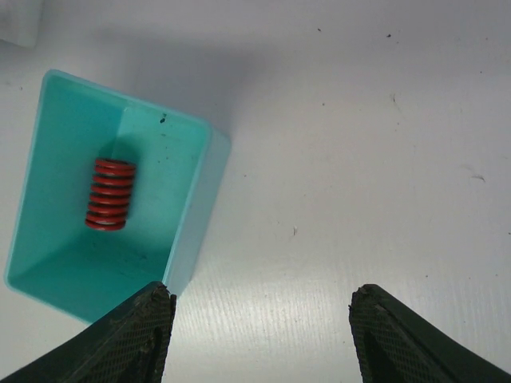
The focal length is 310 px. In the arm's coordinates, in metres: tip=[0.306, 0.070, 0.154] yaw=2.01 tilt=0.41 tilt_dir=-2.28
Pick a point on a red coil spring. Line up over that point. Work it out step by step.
Red coil spring: at (112, 194)
Going straight down, the gripper lands at: (291, 218)
Gap right in the image ≈ -0.133 m
Gap up in the image ≈ 0.020 m
Image right, in the arm's axes = (cos(yaw), sin(yaw)) = (cos(2.01), sin(2.01)) = (-0.425, 0.905)
Image up, in the arm's axes = (-sin(yaw), cos(yaw)) = (-0.905, -0.425)
Move = gap right × image right + gap up × image up = -0.133 × (-0.425, 0.905) + 0.020 × (-0.905, -0.425) = (0.038, -0.129) m
Target = tip + move = (0.306, 0.070) + (0.038, -0.129) = (0.344, -0.059) m
Distance to move = √(0.038² + (-0.129)²) = 0.134 m
Lined up before the move (within 0.02 m)? 0.134 ≥ 0.02, so no
